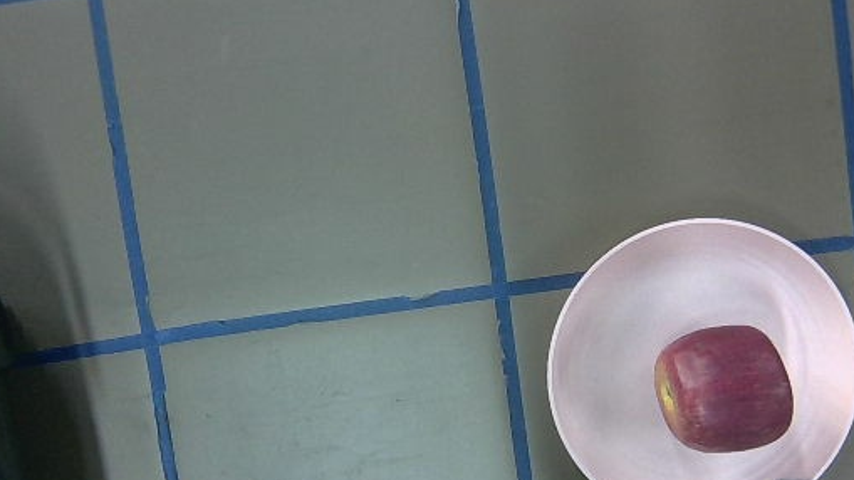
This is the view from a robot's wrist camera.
In this image, is the dark red apple at 727,390 narrower than 12 centimetres?
Answer: yep
which is deeper the wide pale pink plate at 623,420 or the dark red apple at 727,390
Answer: the wide pale pink plate
What's the distance between the dark red apple at 727,390 and the wide pale pink plate at 623,420? In centimetres, please. Round it. Say it as you would aloud.
Answer: nine centimetres
